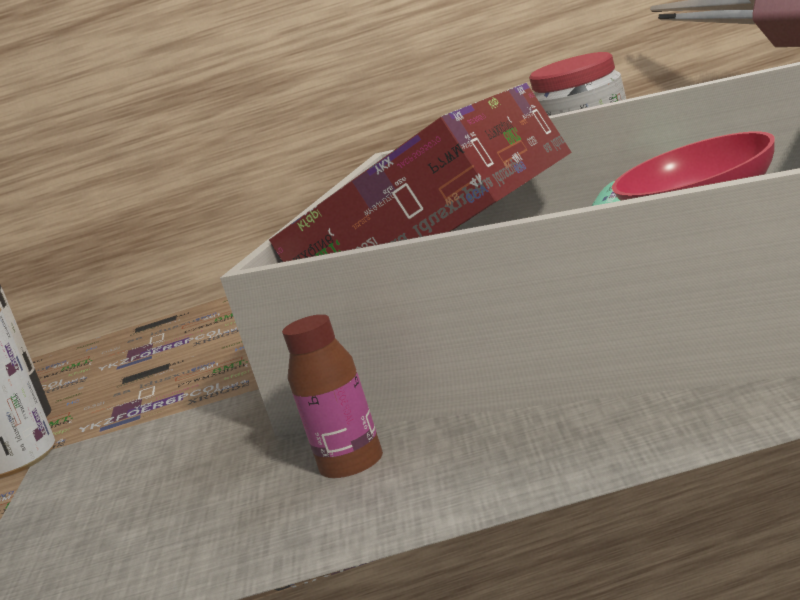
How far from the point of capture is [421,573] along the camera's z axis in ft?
4.863

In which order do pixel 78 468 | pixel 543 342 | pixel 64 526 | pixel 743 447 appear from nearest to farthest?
pixel 743 447
pixel 543 342
pixel 64 526
pixel 78 468

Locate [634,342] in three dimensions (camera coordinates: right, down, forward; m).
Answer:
(0.141, 0.026, 0.737)

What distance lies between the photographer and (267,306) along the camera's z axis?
81.4cm

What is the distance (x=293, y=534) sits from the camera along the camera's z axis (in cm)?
70.5

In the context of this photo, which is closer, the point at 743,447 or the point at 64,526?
the point at 743,447

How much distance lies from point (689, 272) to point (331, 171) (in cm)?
68.4

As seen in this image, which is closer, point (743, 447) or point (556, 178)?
point (743, 447)

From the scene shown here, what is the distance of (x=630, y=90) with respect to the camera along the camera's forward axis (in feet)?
4.449

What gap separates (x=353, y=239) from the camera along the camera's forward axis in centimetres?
83.8

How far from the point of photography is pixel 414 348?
2.589ft

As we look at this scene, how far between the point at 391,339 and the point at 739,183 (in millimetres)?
242

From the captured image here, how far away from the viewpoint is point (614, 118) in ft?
3.232

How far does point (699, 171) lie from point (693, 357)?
0.527ft

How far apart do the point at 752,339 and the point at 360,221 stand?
272mm

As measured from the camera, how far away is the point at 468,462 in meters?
0.728

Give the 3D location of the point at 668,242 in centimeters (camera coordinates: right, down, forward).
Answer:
(15.5, -3.3, 70.6)
